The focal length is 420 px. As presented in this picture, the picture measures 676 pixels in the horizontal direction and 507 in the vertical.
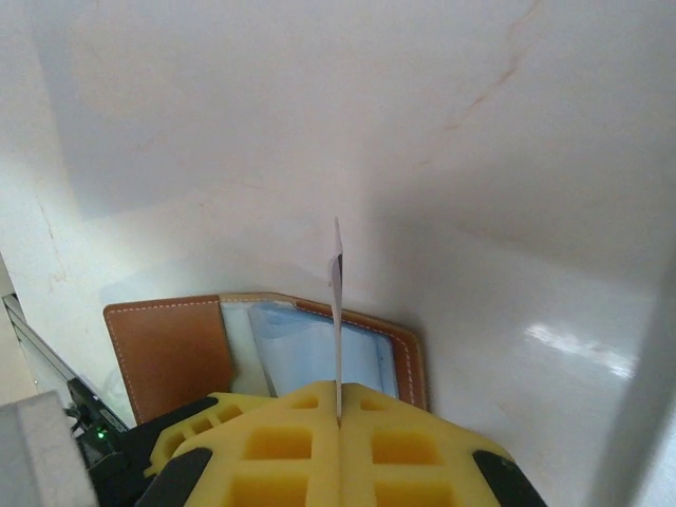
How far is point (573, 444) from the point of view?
11.8 cm

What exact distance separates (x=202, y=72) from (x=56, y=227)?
10.12 inches

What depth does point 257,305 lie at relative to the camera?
0.187 metres

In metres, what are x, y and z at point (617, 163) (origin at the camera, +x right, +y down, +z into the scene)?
(0.061, -0.019, 0.088)

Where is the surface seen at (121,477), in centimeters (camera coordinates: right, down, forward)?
(-7.7, 8.0, 14.7)

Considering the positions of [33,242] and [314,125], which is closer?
[314,125]

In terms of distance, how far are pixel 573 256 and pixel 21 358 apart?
77.3 cm

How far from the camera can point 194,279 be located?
22.2 centimetres

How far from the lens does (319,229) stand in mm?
151

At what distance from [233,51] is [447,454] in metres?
0.142

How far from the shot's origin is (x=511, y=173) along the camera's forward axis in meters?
0.103

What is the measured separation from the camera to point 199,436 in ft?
0.222

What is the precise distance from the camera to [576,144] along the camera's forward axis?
0.092 metres

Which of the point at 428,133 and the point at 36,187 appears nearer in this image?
the point at 428,133

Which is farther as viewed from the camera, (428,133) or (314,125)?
(314,125)

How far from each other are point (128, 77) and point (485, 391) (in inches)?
7.99

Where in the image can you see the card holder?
(169, 350)

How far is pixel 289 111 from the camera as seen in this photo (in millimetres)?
140
